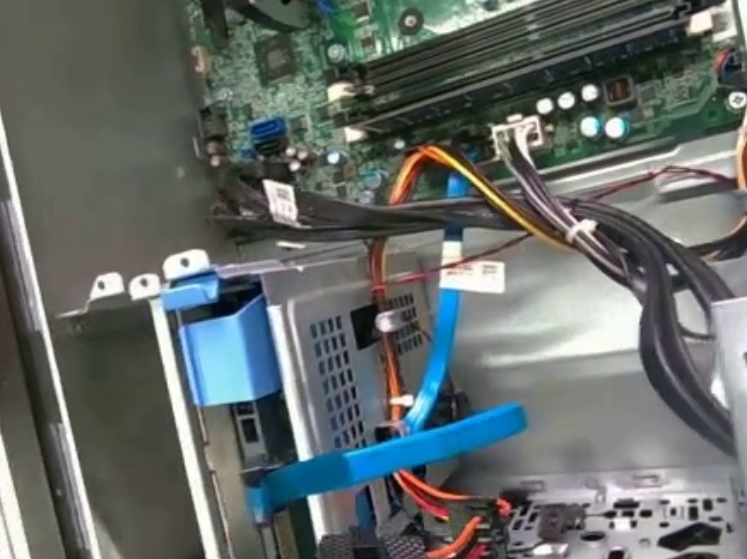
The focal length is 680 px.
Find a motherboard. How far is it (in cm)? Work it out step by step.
Pixel: (371, 23)
Opposite edges: (195, 45), (742, 45)
Size in the image = 742 - 195 = 547 px
Actual size ≈ 25.5 cm
Distance from the camera = focal length × actual size / size in the image = 680 × 25.5 / 547 = 31.7 cm
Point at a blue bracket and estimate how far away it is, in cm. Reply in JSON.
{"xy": [337, 469], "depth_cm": 16.1}
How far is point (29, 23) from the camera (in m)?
0.250
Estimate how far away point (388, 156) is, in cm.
32.2
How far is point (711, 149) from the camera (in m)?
0.270
